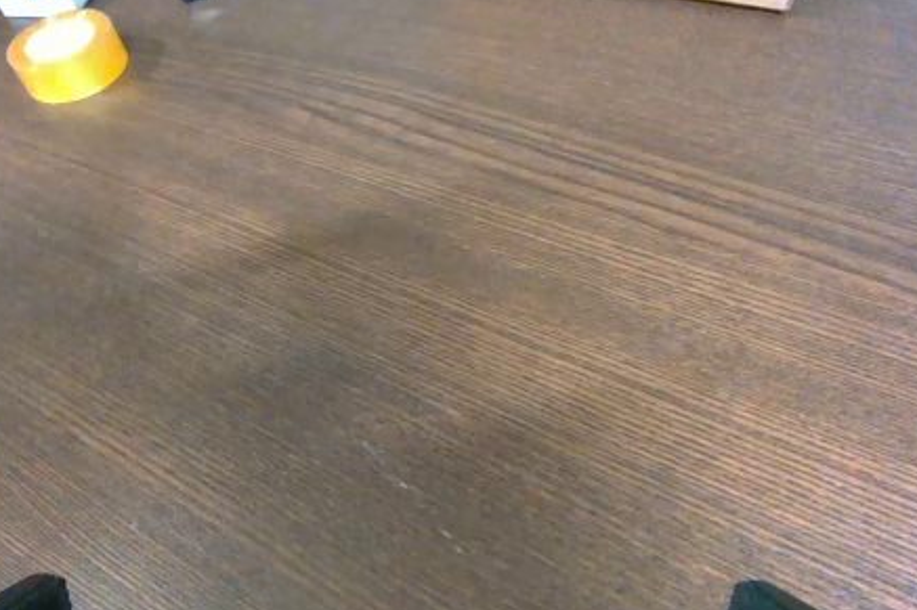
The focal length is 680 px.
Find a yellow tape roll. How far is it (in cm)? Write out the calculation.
Pixel: (64, 55)
Opposite edges: (21, 80), (116, 32)
Size in pixels = √((116 − 21)² + (80 − 32)²) = 106 px
Physical size ≈ 5.4 cm
Distance from the camera = focal length × physical size ÷ size in pixels = 680 × 5.4 ÷ 106 = 34.6 cm
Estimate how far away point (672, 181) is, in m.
0.262
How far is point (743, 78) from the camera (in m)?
0.289
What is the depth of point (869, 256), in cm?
23.0
